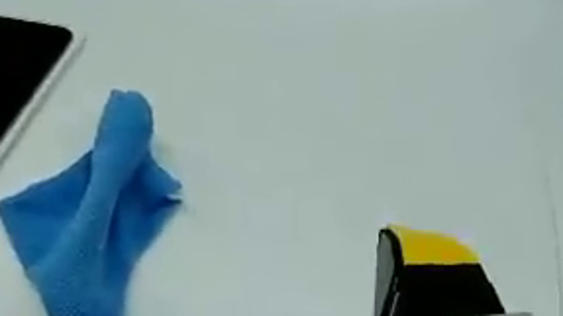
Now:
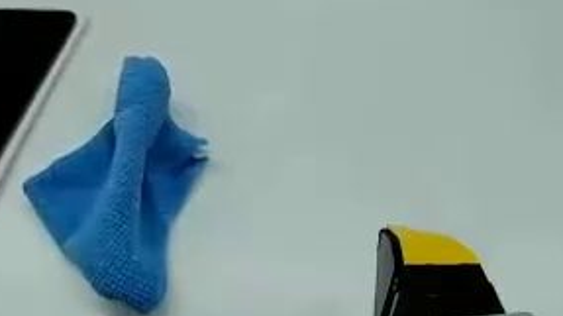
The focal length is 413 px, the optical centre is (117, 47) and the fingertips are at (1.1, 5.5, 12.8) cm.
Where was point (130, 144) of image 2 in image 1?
[104, 181]
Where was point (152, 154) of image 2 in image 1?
[124, 193]
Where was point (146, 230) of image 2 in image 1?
[108, 268]
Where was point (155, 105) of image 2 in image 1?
[134, 143]
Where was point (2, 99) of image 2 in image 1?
out of view
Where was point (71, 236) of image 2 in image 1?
[37, 264]
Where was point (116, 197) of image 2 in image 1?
[84, 232]
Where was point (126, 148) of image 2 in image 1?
[99, 185]
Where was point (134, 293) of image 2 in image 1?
out of view
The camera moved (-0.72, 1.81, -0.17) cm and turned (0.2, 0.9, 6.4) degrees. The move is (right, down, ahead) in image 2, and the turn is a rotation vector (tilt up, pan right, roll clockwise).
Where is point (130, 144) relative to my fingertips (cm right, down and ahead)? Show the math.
In image 1: (104, 181)
Lens distortion: too large to triangulate
Depth by eye ≈ 17.4 cm
Right of the camera = (x − centre x) × depth ÷ focal length = (130 − 117) × 17.4 ÷ 413 = 0.5 cm
Down from the camera = (y − centre y) × depth ÷ focal length = (144 − 47) × 17.4 ÷ 413 = 4.1 cm
Offset = (right, down, depth) − fingertips = (0.5, 4.1, 17.4) − (1.1, 5.5, 12.8) = (-0.6, -1.4, 4.6) cm
Between the fingers? no
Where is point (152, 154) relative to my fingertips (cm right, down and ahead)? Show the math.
In image 1: (124, 193)
Lens distortion: too large to triangulate
Depth by eye ≈ 19.1 cm
Right of the camera ≈ 1.6 cm
Down from the camera ≈ 5.1 cm
Offset = (right, down, depth) − fingertips = (1.6, 5.1, 19.1) − (1.1, 5.5, 12.8) = (0.5, -0.4, 6.3) cm
Between the fingers? no
